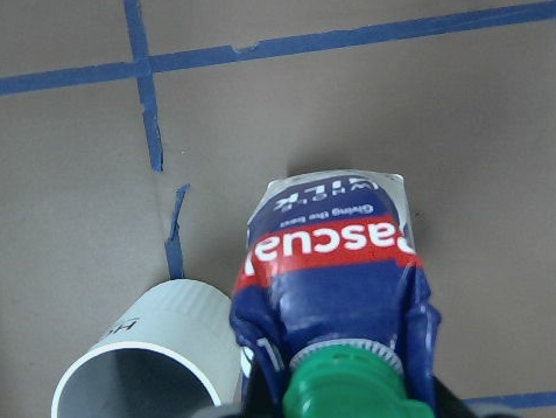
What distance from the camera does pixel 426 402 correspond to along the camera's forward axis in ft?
0.422

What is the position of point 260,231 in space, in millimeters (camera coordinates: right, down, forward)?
(-6, 7, 174)

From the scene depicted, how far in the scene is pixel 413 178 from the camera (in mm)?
324

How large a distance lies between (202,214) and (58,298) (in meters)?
0.111

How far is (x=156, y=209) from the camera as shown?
1.118 ft

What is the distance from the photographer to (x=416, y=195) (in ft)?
1.069

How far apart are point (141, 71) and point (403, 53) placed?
155 mm

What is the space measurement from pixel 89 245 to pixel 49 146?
66 millimetres

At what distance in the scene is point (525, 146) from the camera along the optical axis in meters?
0.314

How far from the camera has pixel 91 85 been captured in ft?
1.073

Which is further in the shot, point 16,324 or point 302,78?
point 16,324

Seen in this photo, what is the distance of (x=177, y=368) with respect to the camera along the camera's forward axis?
1.181ft

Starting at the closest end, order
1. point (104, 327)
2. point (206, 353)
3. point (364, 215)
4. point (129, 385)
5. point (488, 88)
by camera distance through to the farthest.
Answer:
point (364, 215)
point (206, 353)
point (488, 88)
point (129, 385)
point (104, 327)

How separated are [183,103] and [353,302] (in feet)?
0.710

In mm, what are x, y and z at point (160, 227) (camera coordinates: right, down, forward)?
(-74, 11, 343)

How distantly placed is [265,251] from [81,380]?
0.537 ft

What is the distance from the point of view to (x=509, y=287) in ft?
1.094

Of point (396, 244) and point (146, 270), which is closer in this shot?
point (396, 244)

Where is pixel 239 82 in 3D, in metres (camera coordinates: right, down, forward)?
(-0.023, -0.075, 0.320)

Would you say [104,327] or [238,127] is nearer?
[238,127]

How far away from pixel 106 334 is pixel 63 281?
94 mm

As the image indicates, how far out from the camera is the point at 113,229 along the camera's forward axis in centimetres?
34.6

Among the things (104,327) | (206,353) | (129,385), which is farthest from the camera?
(104,327)
